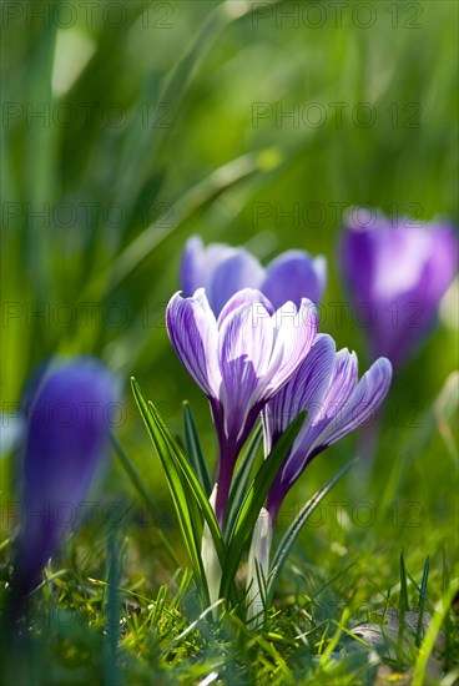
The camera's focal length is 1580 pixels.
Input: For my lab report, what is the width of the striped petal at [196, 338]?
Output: 15 mm
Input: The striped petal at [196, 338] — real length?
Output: 36 mm
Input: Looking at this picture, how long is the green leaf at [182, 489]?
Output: 78 mm
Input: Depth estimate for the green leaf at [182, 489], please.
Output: 541 mm
